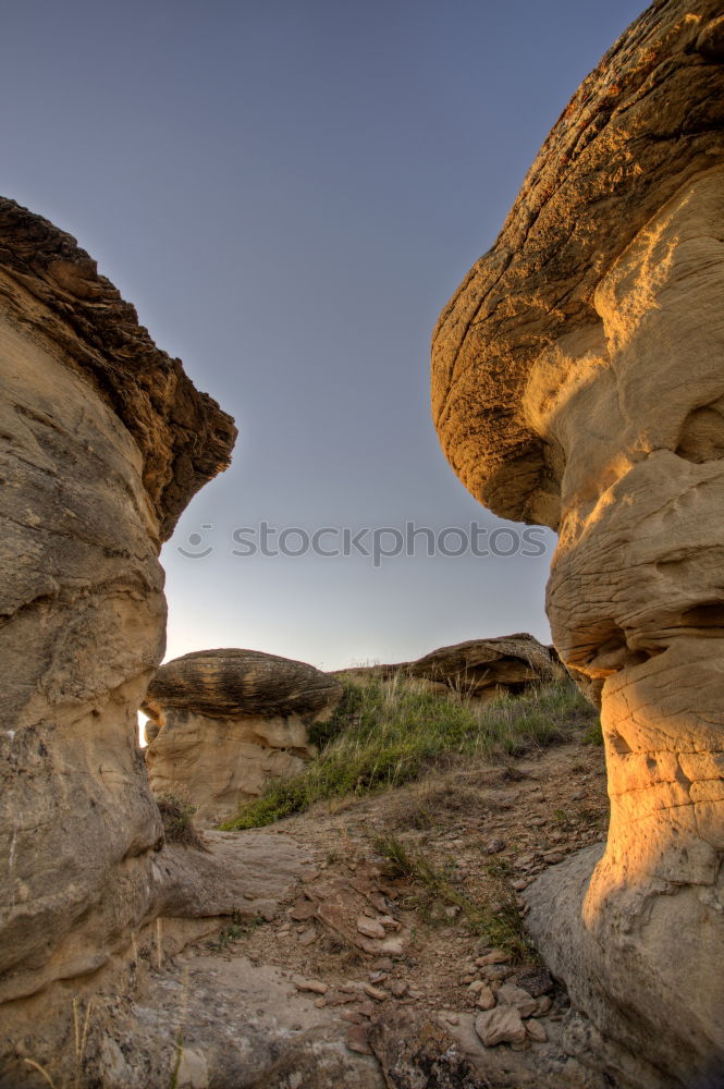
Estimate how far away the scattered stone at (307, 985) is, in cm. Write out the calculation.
Endpoints: (291, 981), (328, 989)
Real size ~ 19.5 cm
Size in the image = sqrt((328 - 291)**2 + (989 - 981)**2) = 38 px
Focal length ~ 540 px
Depth = focal length * real size / size in the image = 540 * 19.5 / 38 = 277.1 cm
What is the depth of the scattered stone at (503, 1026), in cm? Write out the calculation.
Endpoints: (474, 1027), (525, 1027)
Real size ~ 22.7 cm
Size in the image = 525 - 474 = 51 px
Depth = focal length * real size / size in the image = 540 * 22.7 / 51 = 240.4 cm
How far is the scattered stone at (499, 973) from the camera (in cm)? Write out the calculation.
Endpoints: (481, 972), (513, 972)
Real size ~ 16.7 cm
Size in the image = 513 - 481 = 32 px
Depth = focal length * real size / size in the image = 540 * 16.7 / 32 = 281.8 cm
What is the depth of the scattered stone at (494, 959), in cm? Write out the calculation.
Endpoints: (474, 962), (509, 955)
Real size ~ 19.1 cm
Size in the image = sqrt((509 - 474)**2 + (962 - 955)**2) = 36 px
Depth = focal length * real size / size in the image = 540 * 19.1 / 36 = 286.5 cm
